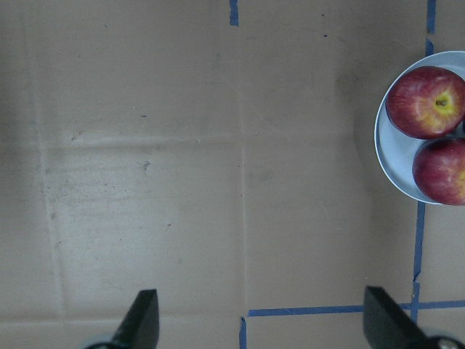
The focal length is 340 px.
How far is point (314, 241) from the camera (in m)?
0.446
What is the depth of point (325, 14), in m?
0.398
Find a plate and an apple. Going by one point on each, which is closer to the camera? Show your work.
Plate: pixel (396, 148), depth ≈ 41.9 cm
Apple: pixel (425, 101), depth ≈ 34.8 cm
Compare the depths: 34.8 < 41.9
Closer: apple
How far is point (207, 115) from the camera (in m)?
0.416
